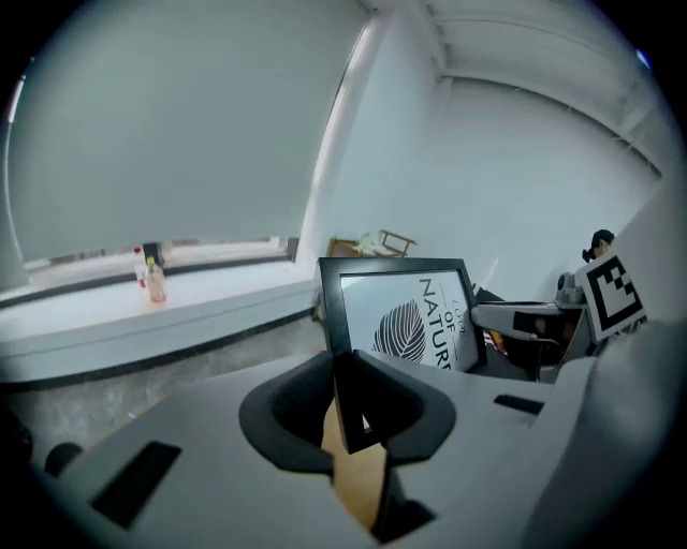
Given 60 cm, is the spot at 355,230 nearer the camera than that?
No

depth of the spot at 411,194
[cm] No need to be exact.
179 cm

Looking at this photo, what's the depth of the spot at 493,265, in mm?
1360 mm

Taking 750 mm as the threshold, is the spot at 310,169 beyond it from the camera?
Yes

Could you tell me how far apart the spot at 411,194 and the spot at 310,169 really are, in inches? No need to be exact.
51 in

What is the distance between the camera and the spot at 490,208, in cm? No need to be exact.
129 cm

